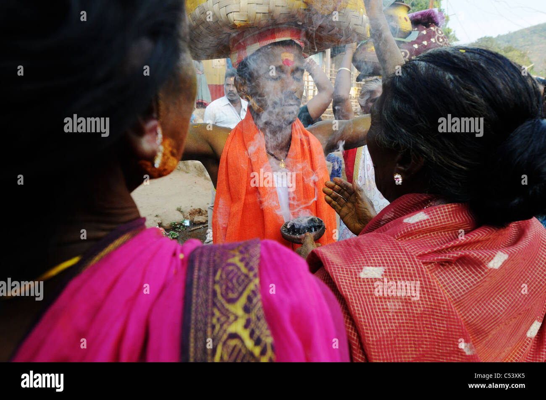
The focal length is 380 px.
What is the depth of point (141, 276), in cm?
36.3
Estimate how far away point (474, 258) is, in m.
0.512
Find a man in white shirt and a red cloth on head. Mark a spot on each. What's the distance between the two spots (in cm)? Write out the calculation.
Man in white shirt: pixel (224, 117), depth ~ 212.3 cm
Red cloth on head: pixel (262, 40), depth ~ 82.9 cm
Gap in the image plane ~ 27.4 cm
Depth gap = 212.3 - 82.9 = 129.4 cm
Straight-line distance = sqrt(gap in the image plane**2 + depth gap**2) = sqrt(27.4**2 + 129.4**2) = 132.3 cm
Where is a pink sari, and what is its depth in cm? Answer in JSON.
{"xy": [158, 312], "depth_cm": 35.0}
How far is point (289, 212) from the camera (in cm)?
95.8
